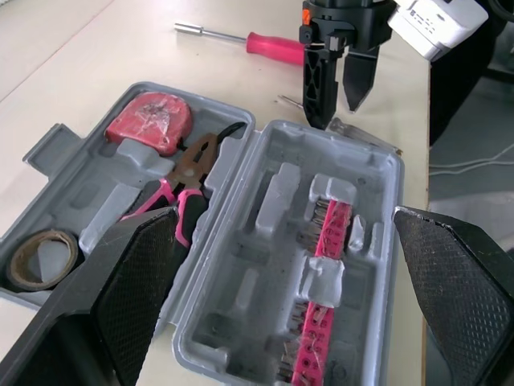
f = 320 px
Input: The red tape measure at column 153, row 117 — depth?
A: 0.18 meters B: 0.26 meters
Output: B
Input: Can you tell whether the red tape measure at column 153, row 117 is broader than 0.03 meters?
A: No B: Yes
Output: B
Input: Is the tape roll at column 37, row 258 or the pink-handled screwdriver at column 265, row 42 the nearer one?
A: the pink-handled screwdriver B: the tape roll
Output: B
